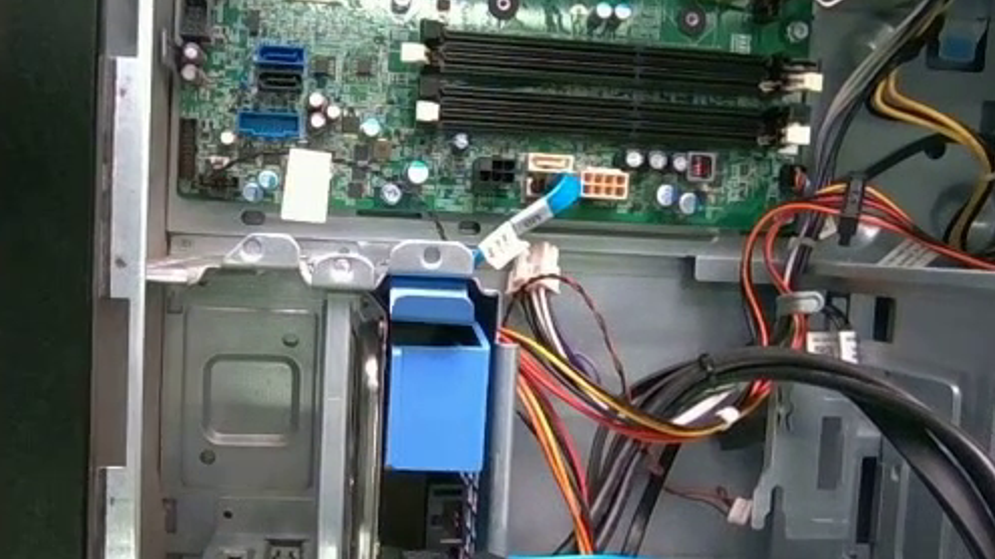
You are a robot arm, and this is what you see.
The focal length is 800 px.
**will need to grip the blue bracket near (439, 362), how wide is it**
0.8 inches

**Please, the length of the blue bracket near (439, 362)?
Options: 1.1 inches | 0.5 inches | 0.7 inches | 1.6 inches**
1.6 inches

